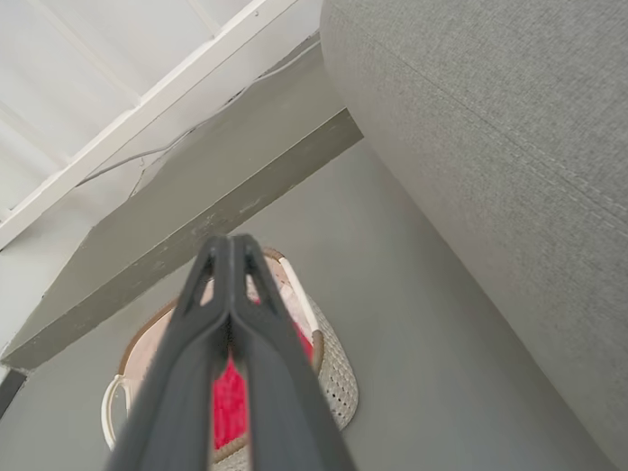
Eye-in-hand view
> How far away does the basket at (337, 377) sit from the point where this was shot (centimetres)?
46 cm
> Which of these is closer to the viewer: the point at (452, 58) or the point at (110, 364)?
the point at (452, 58)
> Next: the point at (573, 375) or the point at (268, 31), which is closer to the camera?
the point at (573, 375)
> At what distance from the camera does the point at (579, 383) appear (centimetres)?
26 cm
> What's the distance from my viewpoint to the point at (475, 330) (centimetres)?
52 cm
> What's the distance from my viewpoint to the point at (117, 33) (centimetres)?
87 cm
> How far are the point at (110, 364) and the basket at (337, 377) from each other (centimetres)?
54 cm
